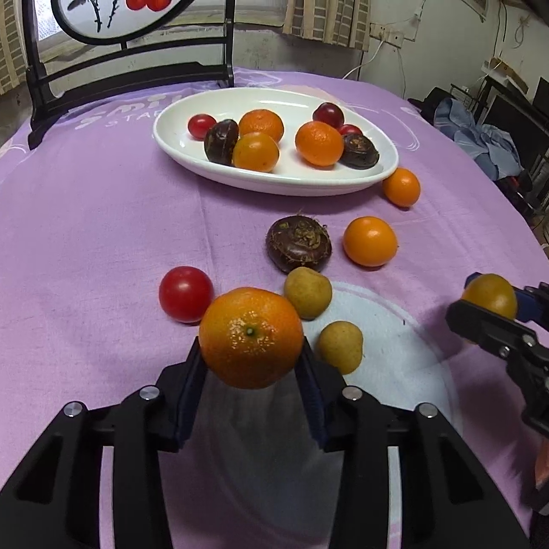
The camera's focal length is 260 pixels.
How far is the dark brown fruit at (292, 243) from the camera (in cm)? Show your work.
Actual size ≈ 4.0 cm
Edges: (266, 245), (330, 241)
Size in the image = √((330 - 266)² + (245 - 241)²) = 64 px
Depth = focal length × actual size / size in the image = 260 × 4.0 / 64 = 16.2 cm
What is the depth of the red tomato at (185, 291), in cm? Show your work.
Actual size ≈ 2.8 cm
Edges: (170, 316), (199, 270)
Size in the image = √((199 - 170)² + (316 - 270)²) = 54 px
Depth = focal length × actual size / size in the image = 260 × 2.8 / 54 = 13.5 cm
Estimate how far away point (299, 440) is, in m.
0.109
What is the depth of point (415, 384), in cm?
12.5
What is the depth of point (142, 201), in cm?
19.1
